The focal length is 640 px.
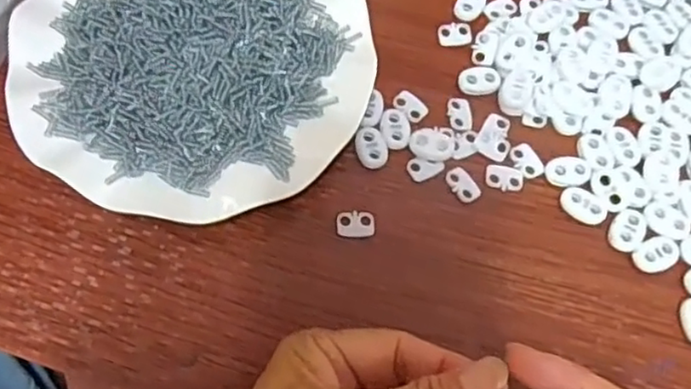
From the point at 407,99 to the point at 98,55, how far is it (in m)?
0.166

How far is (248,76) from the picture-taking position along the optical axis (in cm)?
33.0

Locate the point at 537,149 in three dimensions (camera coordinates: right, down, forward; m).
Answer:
(0.099, -0.024, 0.351)

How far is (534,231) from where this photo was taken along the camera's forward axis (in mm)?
337

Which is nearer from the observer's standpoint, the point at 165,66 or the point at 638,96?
the point at 165,66

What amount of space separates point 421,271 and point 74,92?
19.6 cm

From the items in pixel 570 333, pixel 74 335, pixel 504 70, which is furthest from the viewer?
pixel 504 70

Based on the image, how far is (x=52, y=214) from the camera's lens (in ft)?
1.013

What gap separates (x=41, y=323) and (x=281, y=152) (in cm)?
14.2

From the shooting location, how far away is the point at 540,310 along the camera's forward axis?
32.5 centimetres

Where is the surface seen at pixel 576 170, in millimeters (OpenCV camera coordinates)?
(116, -13, 347)

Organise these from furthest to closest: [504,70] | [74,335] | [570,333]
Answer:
[504,70] → [570,333] → [74,335]

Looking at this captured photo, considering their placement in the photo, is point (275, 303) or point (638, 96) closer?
point (275, 303)

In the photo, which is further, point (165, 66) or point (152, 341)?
point (165, 66)

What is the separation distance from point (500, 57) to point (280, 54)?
12.2cm

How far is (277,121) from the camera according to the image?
325mm

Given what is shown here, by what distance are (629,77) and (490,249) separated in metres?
0.127

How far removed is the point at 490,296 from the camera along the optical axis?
32.3 centimetres

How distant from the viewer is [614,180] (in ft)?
1.132

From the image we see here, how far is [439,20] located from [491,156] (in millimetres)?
86

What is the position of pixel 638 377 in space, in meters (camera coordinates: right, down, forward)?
(0.133, 0.084, 0.320)

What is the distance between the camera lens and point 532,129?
35.6cm

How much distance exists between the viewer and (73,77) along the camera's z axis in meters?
0.314
